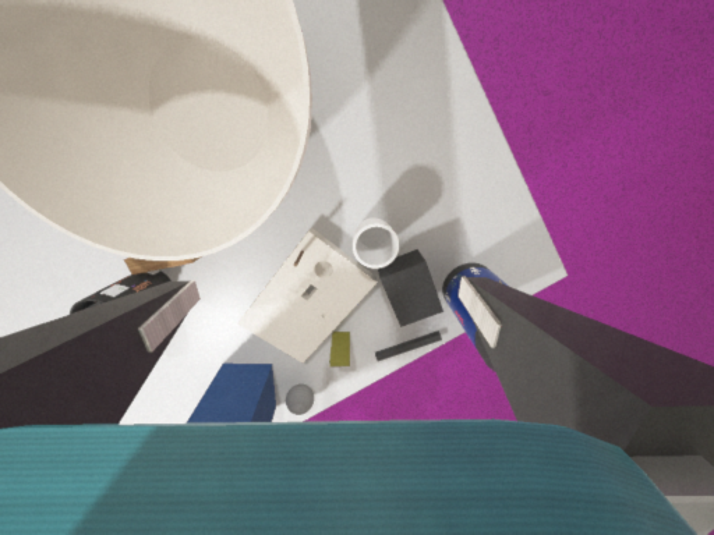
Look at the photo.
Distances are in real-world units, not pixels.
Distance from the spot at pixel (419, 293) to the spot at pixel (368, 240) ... 8.3 centimeters
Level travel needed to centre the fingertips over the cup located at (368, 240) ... 5.2 centimeters
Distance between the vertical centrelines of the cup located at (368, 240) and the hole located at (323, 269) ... 6.9 centimeters
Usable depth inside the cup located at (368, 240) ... 4.7 centimeters
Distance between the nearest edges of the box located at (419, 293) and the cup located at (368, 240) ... 1.5 centimeters
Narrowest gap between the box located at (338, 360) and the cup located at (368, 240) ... 11.5 centimeters
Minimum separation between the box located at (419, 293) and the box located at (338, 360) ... 6.8 centimeters
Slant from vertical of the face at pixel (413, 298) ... 90°
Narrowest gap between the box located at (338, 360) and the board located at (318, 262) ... 0.7 centimeters
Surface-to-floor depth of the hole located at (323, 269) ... 0.8 centimeters
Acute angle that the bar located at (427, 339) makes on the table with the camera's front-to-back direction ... 70°
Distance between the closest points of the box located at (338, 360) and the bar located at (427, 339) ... 4.2 centimeters
